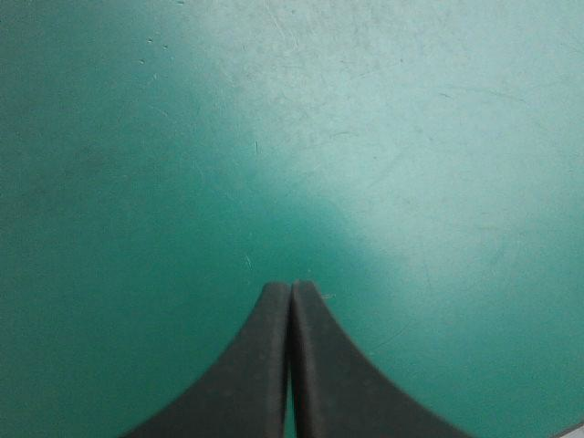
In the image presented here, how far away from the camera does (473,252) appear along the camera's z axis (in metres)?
0.250

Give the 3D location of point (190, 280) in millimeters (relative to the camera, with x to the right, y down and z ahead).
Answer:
(-56, 49, 260)

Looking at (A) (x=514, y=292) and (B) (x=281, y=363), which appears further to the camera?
(A) (x=514, y=292)

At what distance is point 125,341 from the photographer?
0.261 metres

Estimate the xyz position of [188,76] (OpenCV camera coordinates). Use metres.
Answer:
(-0.058, -0.070, 0.263)

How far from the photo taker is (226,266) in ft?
0.849

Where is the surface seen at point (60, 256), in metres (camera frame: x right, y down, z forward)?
(-0.132, 0.035, 0.265)

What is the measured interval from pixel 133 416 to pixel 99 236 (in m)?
0.105

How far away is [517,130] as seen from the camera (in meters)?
0.250

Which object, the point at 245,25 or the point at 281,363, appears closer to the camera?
the point at 281,363

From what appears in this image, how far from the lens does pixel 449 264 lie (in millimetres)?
251

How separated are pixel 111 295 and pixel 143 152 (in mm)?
85

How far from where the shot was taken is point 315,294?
0.107 metres

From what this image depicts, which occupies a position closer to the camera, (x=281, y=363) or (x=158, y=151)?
(x=281, y=363)

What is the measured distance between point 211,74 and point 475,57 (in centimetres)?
14.9

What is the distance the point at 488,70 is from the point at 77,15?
238 mm

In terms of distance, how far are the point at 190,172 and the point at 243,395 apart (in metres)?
0.204

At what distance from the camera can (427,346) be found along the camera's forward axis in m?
0.250

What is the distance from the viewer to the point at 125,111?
264mm

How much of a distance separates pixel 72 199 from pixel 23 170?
34 millimetres

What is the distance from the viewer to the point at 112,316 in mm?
262
